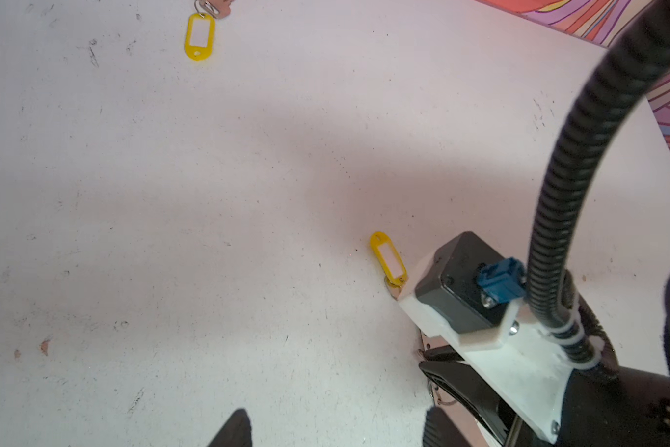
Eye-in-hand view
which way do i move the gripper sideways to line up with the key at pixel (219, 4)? left
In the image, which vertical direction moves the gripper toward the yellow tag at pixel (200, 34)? up
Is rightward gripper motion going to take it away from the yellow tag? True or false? true
